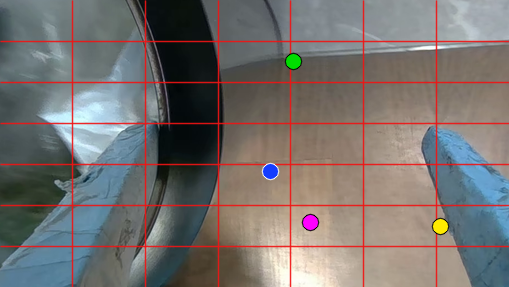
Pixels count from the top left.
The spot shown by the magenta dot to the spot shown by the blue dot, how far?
8.9 centimetres
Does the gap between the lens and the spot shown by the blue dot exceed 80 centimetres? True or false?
False
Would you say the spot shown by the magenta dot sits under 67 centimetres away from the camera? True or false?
True
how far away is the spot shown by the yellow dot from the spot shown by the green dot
29.5 centimetres
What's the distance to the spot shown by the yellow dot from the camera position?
47.0 centimetres
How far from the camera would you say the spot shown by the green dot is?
43.0 centimetres
